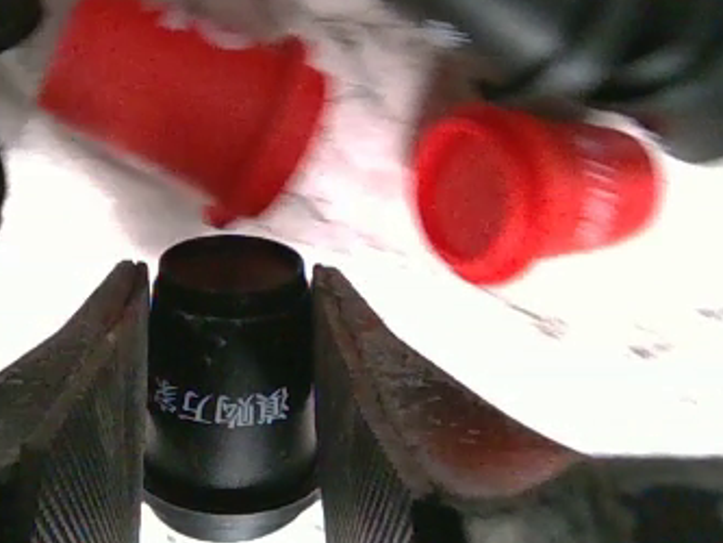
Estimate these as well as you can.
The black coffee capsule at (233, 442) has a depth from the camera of 0.133 meters.
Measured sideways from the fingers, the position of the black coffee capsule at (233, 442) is 0.004 meters right.
